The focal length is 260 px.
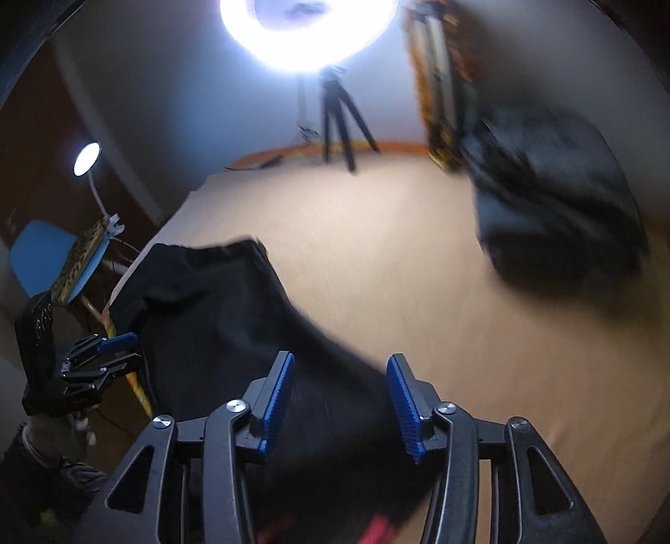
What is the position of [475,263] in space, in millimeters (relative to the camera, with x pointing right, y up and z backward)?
(153, 25, -256)

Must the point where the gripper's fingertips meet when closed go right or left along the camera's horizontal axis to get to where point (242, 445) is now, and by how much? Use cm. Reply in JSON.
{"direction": "left", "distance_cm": 2.9}

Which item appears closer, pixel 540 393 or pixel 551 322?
pixel 540 393

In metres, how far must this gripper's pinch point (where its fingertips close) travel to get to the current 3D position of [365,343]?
0.108

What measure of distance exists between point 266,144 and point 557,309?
77.0 cm

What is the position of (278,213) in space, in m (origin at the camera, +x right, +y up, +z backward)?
(-0.097, 0.120, -0.410)

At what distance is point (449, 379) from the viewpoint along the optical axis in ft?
0.630

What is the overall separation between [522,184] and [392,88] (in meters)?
0.337

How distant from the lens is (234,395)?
0.224 m

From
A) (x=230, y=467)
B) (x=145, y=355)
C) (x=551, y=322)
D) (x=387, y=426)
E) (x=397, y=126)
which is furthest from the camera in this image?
(x=397, y=126)

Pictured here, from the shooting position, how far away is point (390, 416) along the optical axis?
0.527ft

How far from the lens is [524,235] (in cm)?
20.9

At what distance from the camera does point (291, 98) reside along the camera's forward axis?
0.495 meters

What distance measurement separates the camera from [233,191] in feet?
1.755

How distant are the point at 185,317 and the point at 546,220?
442mm

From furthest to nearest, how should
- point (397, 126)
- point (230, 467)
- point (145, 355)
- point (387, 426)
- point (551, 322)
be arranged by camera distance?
point (397, 126) → point (145, 355) → point (551, 322) → point (387, 426) → point (230, 467)

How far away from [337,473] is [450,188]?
0.380 meters

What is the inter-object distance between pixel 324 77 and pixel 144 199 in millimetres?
1842

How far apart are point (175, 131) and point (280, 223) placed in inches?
34.00

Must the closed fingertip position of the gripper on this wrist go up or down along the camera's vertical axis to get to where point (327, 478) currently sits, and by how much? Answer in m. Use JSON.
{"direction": "down", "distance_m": 0.100}

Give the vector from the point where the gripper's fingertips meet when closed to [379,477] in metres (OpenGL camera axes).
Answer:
(0.029, -0.102, -0.020)

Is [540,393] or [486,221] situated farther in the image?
[486,221]

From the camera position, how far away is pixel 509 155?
0.197 metres

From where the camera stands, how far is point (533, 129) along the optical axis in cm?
23.9

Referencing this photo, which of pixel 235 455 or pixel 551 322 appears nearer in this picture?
pixel 235 455

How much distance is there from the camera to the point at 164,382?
254 mm

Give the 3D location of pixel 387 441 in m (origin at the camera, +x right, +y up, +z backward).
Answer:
(0.035, -0.108, -0.155)
